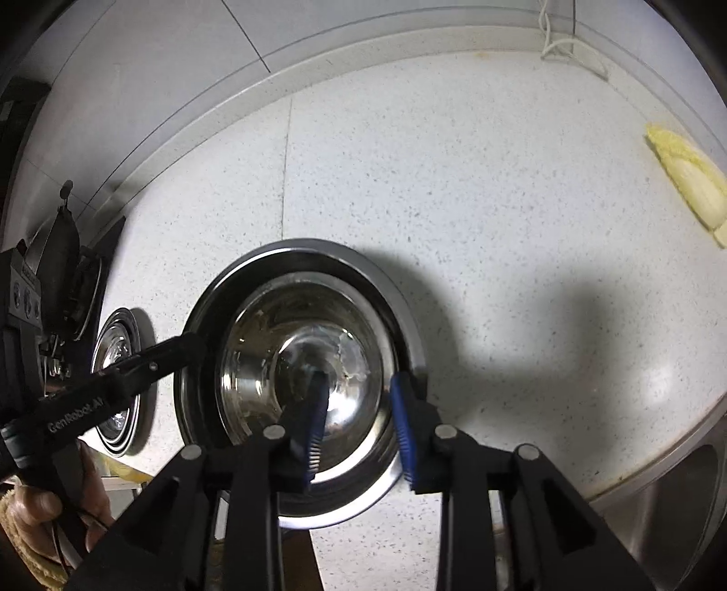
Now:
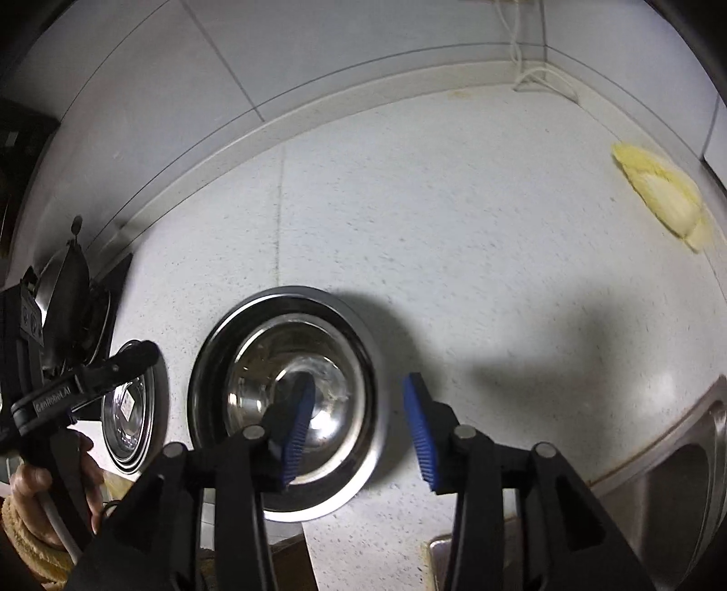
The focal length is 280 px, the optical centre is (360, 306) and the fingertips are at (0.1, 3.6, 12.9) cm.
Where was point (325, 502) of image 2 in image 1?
[347, 505]
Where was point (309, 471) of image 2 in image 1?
[329, 466]
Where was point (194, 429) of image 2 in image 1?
[182, 411]
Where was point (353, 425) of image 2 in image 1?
[379, 410]
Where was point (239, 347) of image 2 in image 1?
[235, 313]
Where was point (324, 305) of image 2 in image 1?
[341, 261]
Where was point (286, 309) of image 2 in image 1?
[293, 268]
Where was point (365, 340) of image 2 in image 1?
[394, 306]
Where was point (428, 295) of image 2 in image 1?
[462, 258]
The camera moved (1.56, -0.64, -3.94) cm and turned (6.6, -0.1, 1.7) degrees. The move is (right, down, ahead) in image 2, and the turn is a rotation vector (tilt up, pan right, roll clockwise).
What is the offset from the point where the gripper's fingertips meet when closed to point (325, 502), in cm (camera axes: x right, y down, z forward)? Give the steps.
Match in image 1: (347, 505)
Lens distortion: large, but it has little effect on this depth
Without the rotation = (347, 505) rotated by (-6.6, 0.1, -1.7) degrees = (353, 558)
Shift in y = 558 − 502 = 56 px
Pixels from centre = 558 − 306 = 252 px
Depth = (focal length × move down − pixels from centre × move ahead) / shift = (280 × (-0.64) − 252 × (-3.94)) / 56 = (-179.2 − (-992.88)) / 56 = 813.68 / 56 = 14.5 cm
Right of the camera ≈ -2.2 cm
Down from the camera ≈ 12.4 cm
From the fingertips = (right, down, depth) − fingertips = (-2.2, 12.4, 14.5) − (0.1, 3.6, 12.9) = (-2.3, 8.8, 1.6) cm
Would the fingertips close on that exact spot? no
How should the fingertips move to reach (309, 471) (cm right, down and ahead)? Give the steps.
Match in image 1: (329, 466)
Lens distortion: too large to triangulate
Depth ≈ 18.1 cm
Right of the camera ≈ -3.8 cm
Down from the camera ≈ 12.3 cm
From the fingertips = (right, down, depth) − fingertips = (-3.8, 12.3, 18.1) − (0.1, 3.6, 12.9) = (-3.9, 8.7, 5.2) cm
Would the fingertips close on that exact spot? no
